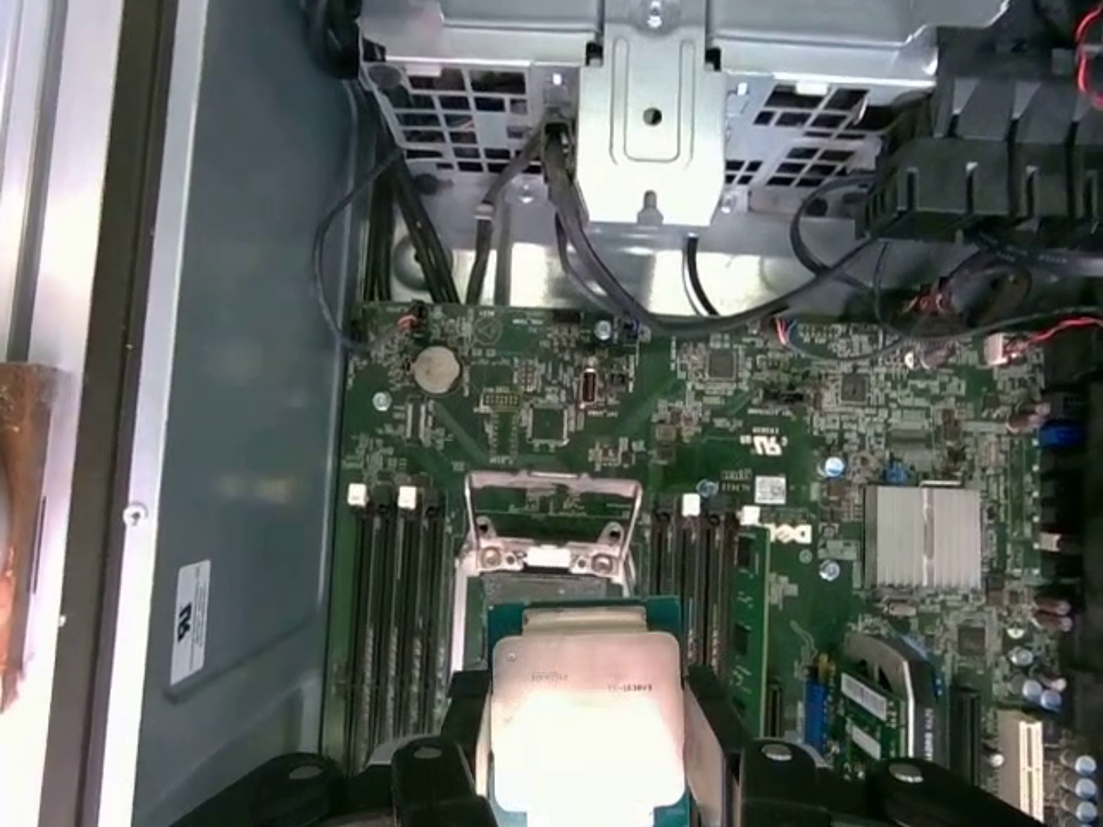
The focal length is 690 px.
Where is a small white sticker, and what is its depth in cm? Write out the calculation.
Location: (193, 581)
Edges: (186, 677), (194, 563)
Size in the image = √((194 - 186)² + (677 - 563)²) = 114 px
Real size ≈ 3.0 cm
Distance = focal length · real size / size in the image = 690 · 3.0 / 114 = 18.2 cm
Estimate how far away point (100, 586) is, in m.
0.141
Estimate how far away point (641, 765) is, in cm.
14.6
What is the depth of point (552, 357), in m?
0.298
